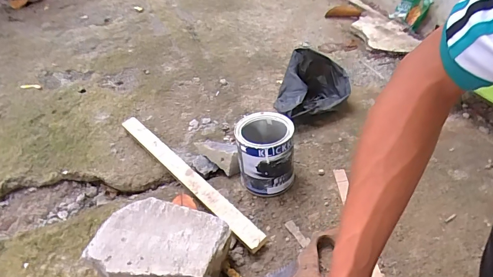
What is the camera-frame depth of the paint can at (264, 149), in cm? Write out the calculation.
Edges: (264, 111), (264, 196)
Real size parallel to the image plane ≈ 16.9 cm
Apparent size = 196 − 111 = 85 px
Focal length ≈ 340 px
Distance = focal length × real size / apparent size = 340 × 16.9 / 85 = 67.6 cm
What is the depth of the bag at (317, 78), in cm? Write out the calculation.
Edges: (315, 50), (292, 118)
Real size parallel to the image plane ≈ 18.0 cm
Apparent size = √((315 − 292)² + (118 − 50)²) = 72 px
Distance = focal length × real size / apparent size = 340 × 18.0 / 72 = 85.0 cm
